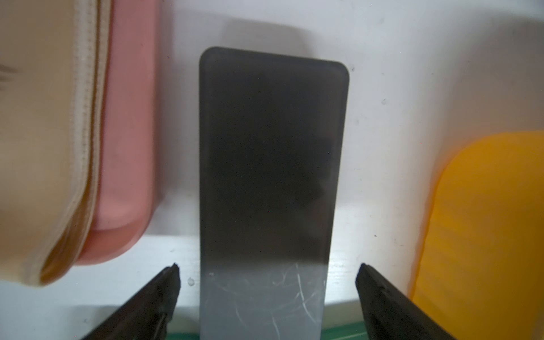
To get my fingers lined up with the tan cloth at column 50, row 46, which way and how far do I move sideways? Tell me briefly. Answer: From here, 9.8 centimetres left.
How far away along the pointing direction is the tan cloth at column 50, row 46 from the gripper fingertips? Tell me briefly. Answer: About 3.6 centimetres, forward only.
